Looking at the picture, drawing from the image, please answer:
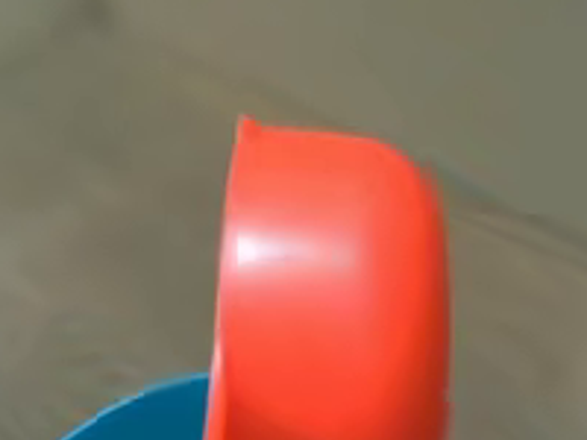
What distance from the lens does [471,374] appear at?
20.30 inches

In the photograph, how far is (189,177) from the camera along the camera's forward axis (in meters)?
0.751

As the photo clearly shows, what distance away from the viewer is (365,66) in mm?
657

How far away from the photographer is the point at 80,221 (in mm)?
742

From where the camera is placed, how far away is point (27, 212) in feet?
2.553

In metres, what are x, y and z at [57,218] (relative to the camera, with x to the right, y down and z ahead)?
(-0.190, -0.001, 0.756)

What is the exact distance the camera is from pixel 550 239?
583 mm

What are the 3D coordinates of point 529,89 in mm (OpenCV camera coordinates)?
(129, -72, 531)

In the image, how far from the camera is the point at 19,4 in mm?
1038

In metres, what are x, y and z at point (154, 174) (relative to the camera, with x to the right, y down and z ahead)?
(-0.114, -0.037, 0.772)

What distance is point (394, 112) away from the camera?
0.659m

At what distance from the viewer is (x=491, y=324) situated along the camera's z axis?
54.0cm
